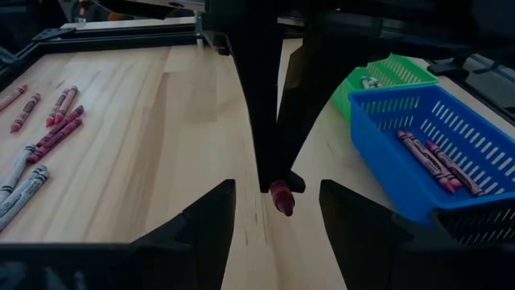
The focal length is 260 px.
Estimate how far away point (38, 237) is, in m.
0.227
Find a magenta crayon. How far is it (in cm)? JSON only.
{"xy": [433, 169], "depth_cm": 26.9}
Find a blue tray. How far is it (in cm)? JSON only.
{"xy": [421, 109], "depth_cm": 31.0}
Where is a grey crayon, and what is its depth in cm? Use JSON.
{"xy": [20, 164], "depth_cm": 28.1}
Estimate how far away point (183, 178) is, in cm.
27.5
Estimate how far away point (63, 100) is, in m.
0.381
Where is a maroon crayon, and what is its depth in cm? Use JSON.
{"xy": [42, 151], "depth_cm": 29.8}
